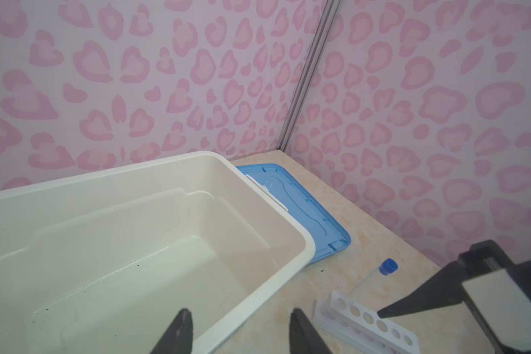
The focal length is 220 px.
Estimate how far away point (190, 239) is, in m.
0.449
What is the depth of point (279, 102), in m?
0.784
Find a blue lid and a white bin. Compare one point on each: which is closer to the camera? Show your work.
Blue lid: pixel (330, 236), depth ≈ 55.6 cm
White bin: pixel (68, 266), depth ≈ 30.4 cm
Comparison: 30.4 < 55.6
Closer: white bin
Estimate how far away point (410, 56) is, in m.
0.578
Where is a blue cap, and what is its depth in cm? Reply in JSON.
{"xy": [388, 266], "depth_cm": 29.0}
